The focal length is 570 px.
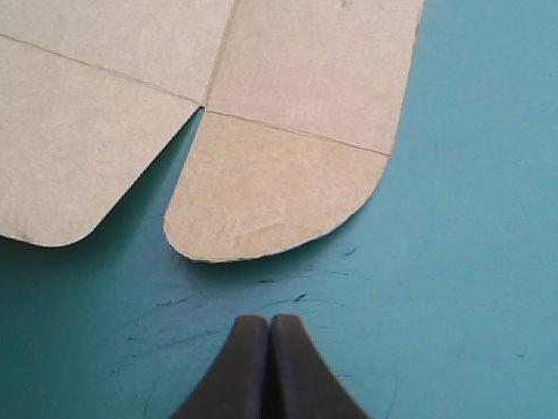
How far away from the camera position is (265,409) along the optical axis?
0.330ft

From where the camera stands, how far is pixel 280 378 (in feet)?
0.31

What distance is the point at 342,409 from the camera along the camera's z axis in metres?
0.08

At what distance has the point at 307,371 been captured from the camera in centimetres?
9.4

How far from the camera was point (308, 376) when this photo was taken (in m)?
0.09

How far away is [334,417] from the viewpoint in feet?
0.27
